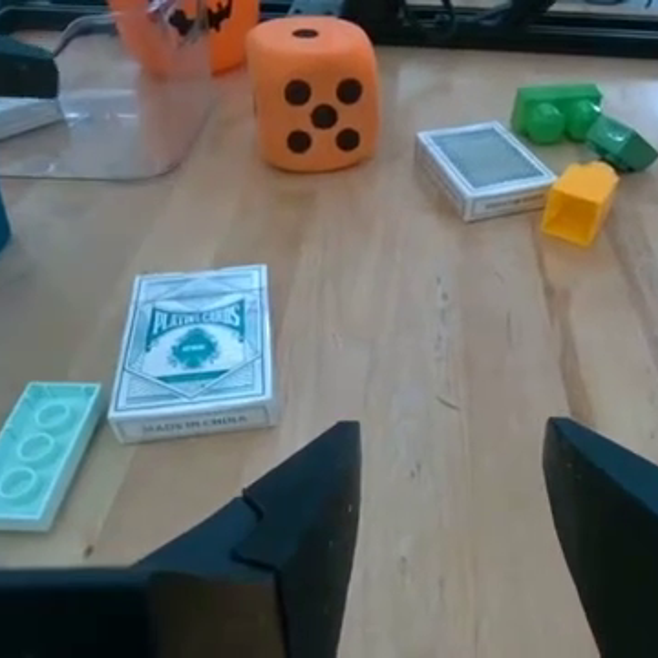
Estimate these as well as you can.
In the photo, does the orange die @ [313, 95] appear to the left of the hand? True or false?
true
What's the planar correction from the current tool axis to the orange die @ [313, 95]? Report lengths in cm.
The in-plane displacement from the gripper axis to the orange die @ [313, 95] amounts to 6.2 cm left and 7.0 cm up.
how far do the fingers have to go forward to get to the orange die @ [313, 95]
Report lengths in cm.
It's 30.3 cm.
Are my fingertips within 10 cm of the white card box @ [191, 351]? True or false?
false
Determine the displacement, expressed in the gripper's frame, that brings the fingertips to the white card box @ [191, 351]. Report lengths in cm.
Move the gripper 10.0 cm left, 4.1 cm down and 14.6 cm forward.
